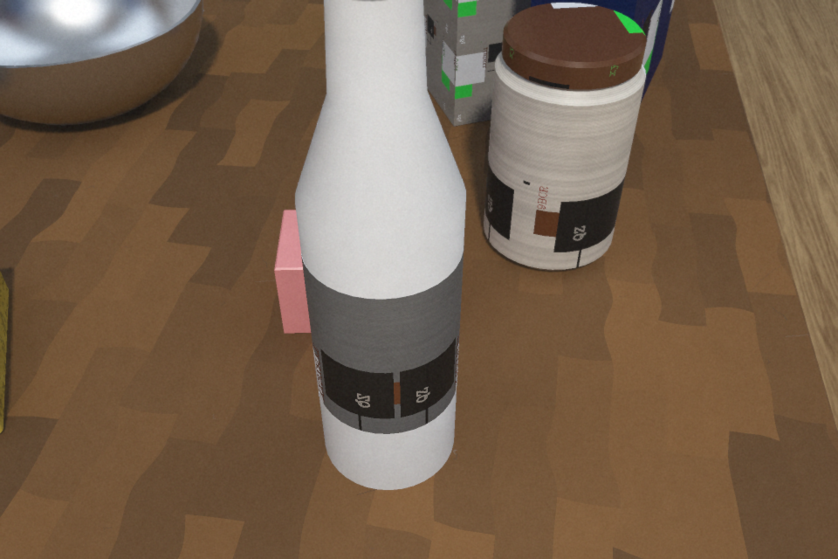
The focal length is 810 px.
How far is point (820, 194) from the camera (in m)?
1.926
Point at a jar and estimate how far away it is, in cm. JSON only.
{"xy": [561, 133], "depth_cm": 39.6}
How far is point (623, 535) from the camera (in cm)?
33.9
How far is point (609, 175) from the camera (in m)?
0.420
